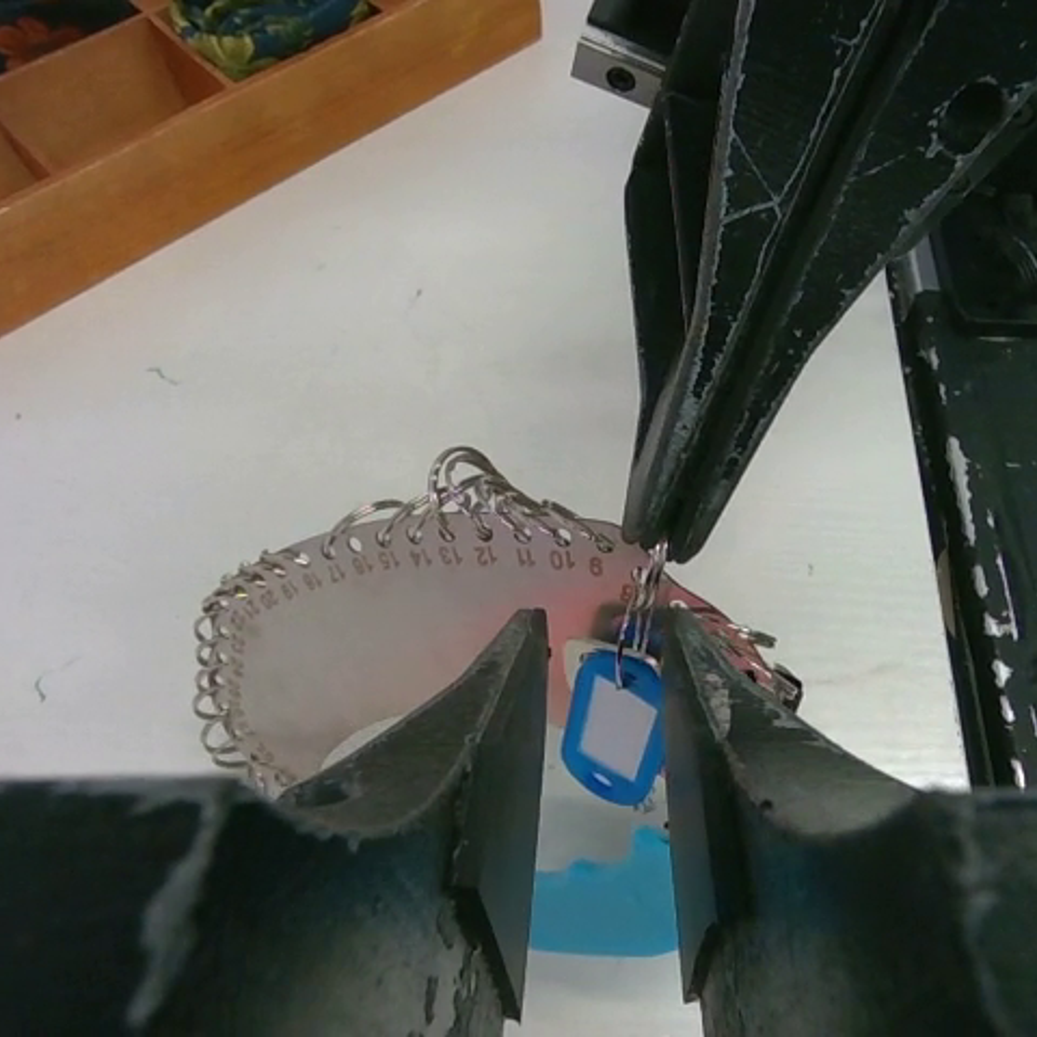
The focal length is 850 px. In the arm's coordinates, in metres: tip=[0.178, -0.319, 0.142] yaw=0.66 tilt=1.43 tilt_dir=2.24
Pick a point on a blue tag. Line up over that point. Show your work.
Blue tag: at (612, 735)
Where the gripper would land: (607, 661)
Error right in the picture: about 0.001 m
Error up in the picture: about -0.011 m
Picture right, in the arm's axes = (cos(yaw), sin(yaw)) = (cos(0.66), sin(0.66)) = (0.790, 0.613)
Picture up, in the arm's axes = (-sin(yaw), cos(yaw)) = (-0.613, 0.790)
Move = error right * picture right + error up * picture up = 0.001 * (0.790, 0.613) + (-0.011) * (-0.613, 0.790) = (0.008, -0.008) m
New position = tip + move = (0.178, -0.319) + (0.008, -0.008) = (0.186, -0.327) m
Length of the move = sqrt(0.008^2 + (-0.008)^2) = 0.011 m
Already lined up (within 0.02 m)? 0.011 < 0.02, so yes
